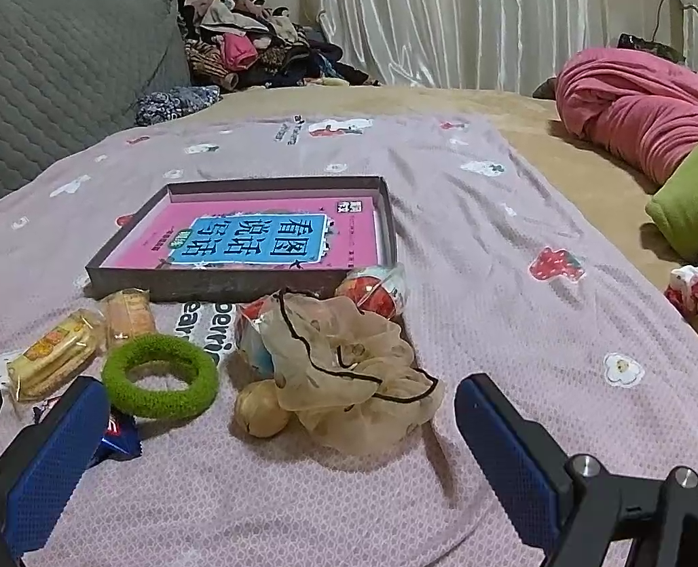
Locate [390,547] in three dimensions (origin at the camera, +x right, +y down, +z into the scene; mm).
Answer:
(24, 126, 170)

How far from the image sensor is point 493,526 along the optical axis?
17.4 centimetres

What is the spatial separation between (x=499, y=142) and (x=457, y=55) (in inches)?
79.39

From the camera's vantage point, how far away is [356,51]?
228.4 cm

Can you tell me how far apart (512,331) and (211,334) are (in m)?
0.236

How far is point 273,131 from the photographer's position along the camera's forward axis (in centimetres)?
84.6

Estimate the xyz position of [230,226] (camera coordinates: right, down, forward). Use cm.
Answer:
(-14.1, -6.8, 48.2)

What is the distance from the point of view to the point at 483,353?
0.937ft

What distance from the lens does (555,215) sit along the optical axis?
1.617ft

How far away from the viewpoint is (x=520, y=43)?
7.532 feet

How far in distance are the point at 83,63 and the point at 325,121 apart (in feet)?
2.492

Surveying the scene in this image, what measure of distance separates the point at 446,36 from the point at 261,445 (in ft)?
8.839

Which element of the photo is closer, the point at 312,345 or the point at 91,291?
the point at 312,345

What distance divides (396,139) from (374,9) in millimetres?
1963

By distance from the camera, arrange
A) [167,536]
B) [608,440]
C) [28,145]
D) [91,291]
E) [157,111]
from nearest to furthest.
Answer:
[167,536]
[608,440]
[91,291]
[28,145]
[157,111]

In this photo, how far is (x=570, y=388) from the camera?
9.71 inches

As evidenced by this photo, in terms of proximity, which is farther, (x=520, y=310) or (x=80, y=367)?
(x=520, y=310)

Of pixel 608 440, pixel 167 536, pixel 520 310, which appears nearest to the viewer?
pixel 167 536

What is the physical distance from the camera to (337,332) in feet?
0.786

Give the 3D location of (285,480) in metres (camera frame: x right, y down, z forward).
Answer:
(-0.030, 0.104, 0.201)

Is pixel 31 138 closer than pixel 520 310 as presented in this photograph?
No

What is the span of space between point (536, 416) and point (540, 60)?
2928 millimetres

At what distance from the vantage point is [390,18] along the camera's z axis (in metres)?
2.172
